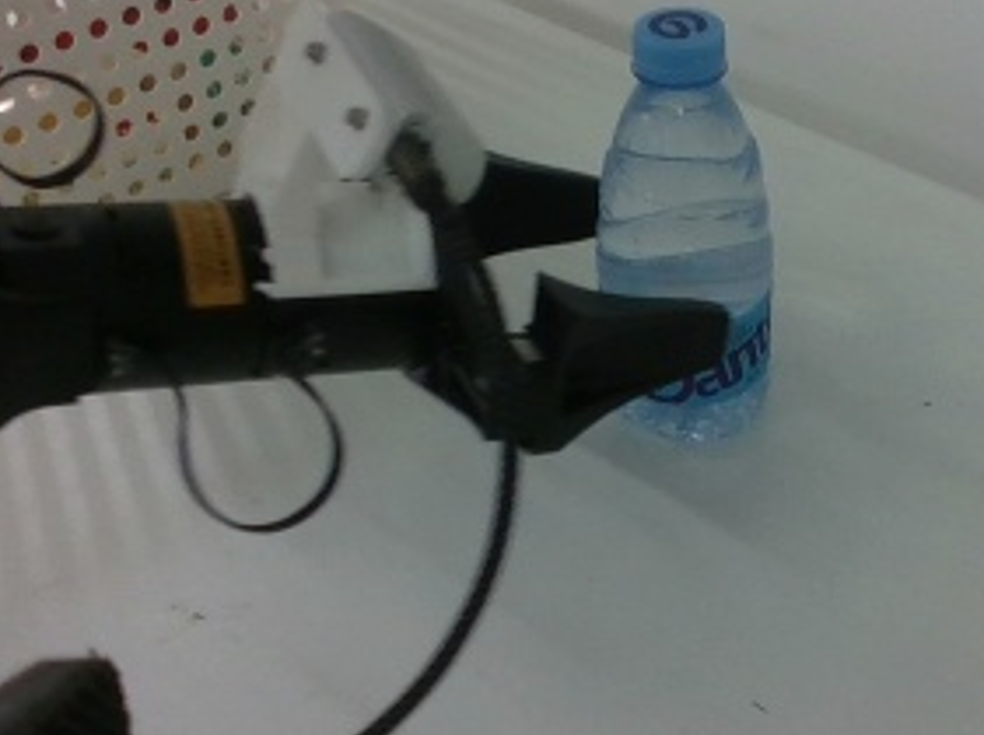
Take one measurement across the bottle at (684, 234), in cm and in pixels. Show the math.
Real size: about 16.1 cm
Endpoints: (684, 8), (684, 442)
Apparent size = 442 - 8 = 434 px
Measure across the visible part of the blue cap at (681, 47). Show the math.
Real size: about 2.9 cm
Endpoints: (635, 47), (723, 47)
Apparent size = 723 - 635 = 88 px
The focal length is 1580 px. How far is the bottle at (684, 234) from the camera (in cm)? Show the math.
Distance = focal length * real size / apparent size = 1580 * 16.1 / 434 = 58.6 cm
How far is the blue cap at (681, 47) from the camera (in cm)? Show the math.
Distance = focal length * real size / apparent size = 1580 * 2.9 / 88 = 52.1 cm
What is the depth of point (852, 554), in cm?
55.1
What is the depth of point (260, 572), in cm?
54.9
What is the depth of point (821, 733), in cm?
49.0
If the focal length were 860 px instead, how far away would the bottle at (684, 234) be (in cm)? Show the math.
Distance = focal length * real size / apparent size = 860 * 16.1 / 434 = 31.9 cm
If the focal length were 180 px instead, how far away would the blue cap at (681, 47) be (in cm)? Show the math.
Distance = focal length * real size / apparent size = 180 * 2.9 / 88 = 5.9 cm
